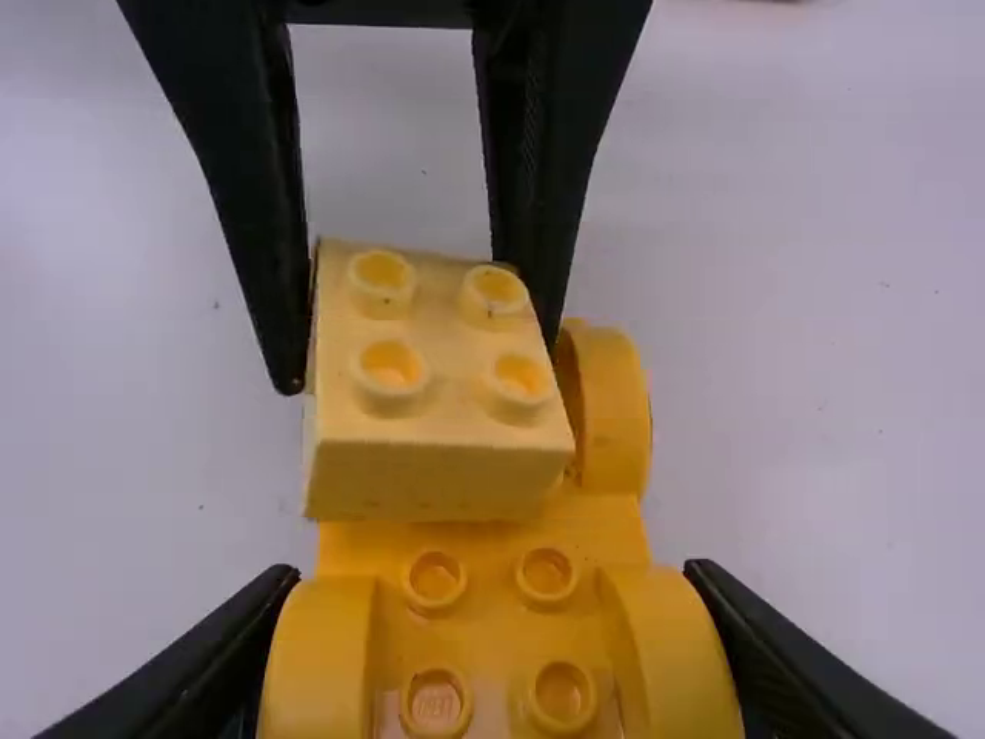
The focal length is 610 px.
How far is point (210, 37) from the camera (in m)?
0.071
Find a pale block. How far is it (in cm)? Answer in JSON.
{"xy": [437, 385], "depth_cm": 7.7}
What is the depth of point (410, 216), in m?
0.174
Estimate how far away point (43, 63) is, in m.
0.219
